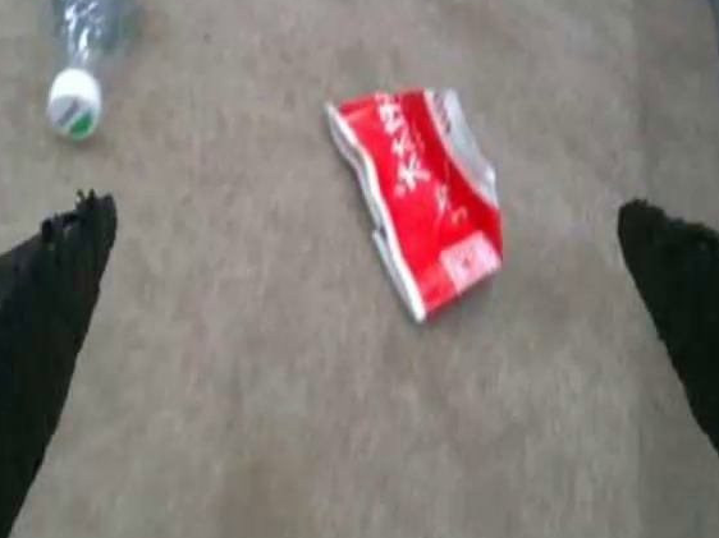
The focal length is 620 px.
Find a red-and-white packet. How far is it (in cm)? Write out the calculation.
Location: (427, 179)
Edge pixels: (389, 93), (467, 289)
Span in pixels = sqrt((467 - 389)**2 + (289 - 93)**2) = 211 px
Real span ~ 14.2 cm
Distance = focal length * real span / span in pixels = 620 * 14.2 / 211 = 41.7 cm
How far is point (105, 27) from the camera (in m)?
0.423
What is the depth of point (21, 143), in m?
0.390
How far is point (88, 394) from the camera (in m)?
0.309
